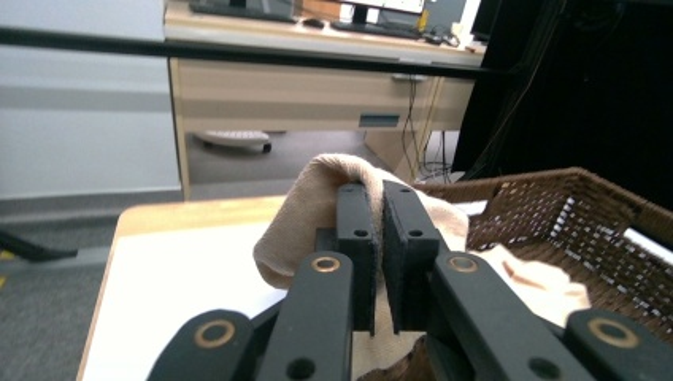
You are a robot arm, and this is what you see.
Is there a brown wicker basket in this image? yep
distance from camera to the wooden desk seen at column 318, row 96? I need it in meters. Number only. 1.53
